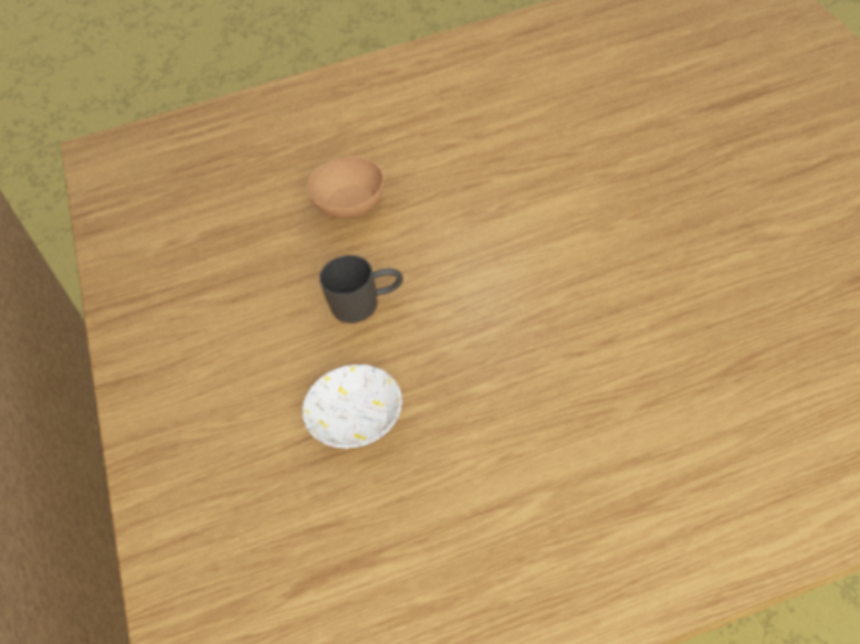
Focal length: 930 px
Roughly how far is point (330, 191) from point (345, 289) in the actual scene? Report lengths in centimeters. 20.2
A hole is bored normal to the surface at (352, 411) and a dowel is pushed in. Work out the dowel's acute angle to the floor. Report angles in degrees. 90
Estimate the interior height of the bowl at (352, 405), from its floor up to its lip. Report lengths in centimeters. 2.5
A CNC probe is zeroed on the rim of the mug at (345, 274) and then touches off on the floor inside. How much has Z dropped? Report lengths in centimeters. 5.9
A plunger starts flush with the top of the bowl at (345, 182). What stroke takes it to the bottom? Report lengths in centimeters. 3.8
